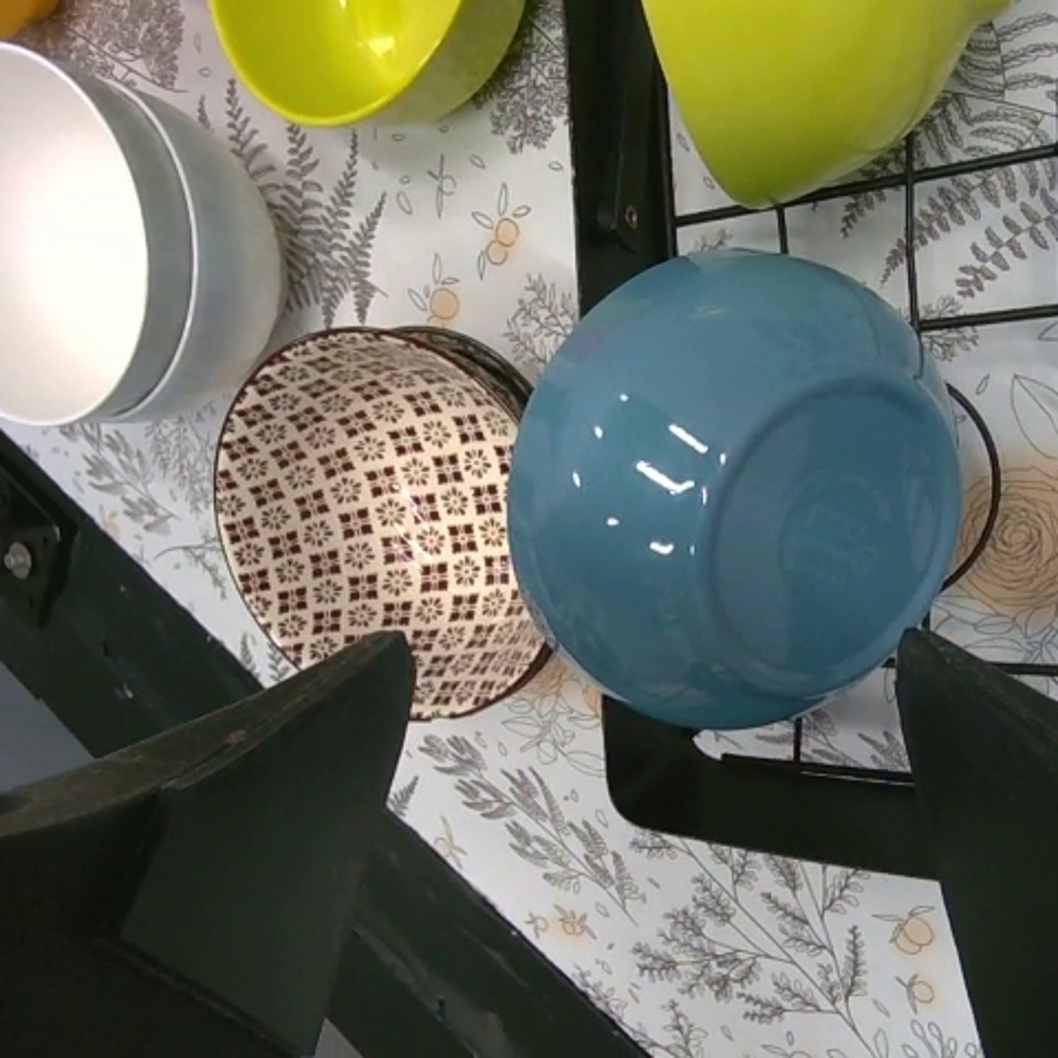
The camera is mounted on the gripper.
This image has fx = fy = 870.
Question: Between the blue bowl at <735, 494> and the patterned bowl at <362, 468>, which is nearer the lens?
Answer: The blue bowl.

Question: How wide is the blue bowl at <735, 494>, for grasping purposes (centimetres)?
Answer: About 9.8 centimetres.

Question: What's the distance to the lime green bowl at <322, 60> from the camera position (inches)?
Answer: About 11.6 inches.

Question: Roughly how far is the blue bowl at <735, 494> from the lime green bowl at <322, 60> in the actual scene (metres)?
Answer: About 0.243 metres.

